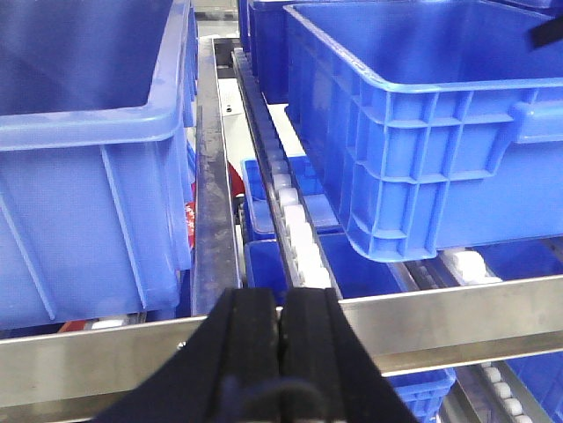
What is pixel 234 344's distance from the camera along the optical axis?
0.09 meters

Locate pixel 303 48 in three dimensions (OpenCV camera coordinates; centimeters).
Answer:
(4.4, -19.1, 58.5)

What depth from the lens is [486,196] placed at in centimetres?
37.4

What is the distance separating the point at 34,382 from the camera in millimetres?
305

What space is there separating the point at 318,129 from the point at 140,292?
30.2 centimetres

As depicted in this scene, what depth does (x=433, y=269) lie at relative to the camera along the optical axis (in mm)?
426

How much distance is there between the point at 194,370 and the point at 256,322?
2.1 cm

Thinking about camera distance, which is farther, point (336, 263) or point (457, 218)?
point (336, 263)

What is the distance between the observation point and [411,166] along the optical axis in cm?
35.2

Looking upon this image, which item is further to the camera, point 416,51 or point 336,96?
point 416,51

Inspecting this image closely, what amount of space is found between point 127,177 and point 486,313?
0.29 m

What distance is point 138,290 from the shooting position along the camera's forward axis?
325mm

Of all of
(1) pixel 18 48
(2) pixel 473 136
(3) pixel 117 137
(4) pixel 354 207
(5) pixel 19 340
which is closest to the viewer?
(3) pixel 117 137

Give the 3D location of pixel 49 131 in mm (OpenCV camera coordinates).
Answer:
(-119, -32, 237)

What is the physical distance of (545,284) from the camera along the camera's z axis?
0.34 metres

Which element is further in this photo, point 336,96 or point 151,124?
point 336,96

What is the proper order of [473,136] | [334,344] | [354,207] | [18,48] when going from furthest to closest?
[18,48] > [354,207] > [473,136] > [334,344]

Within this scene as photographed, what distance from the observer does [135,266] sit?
308mm

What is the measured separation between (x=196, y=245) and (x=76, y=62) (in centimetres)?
40.6

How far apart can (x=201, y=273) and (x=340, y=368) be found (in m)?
0.30

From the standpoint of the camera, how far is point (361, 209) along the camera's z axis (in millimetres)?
398

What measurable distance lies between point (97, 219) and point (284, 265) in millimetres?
180

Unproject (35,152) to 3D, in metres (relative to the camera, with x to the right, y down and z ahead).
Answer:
(-0.134, -0.022, 0.250)
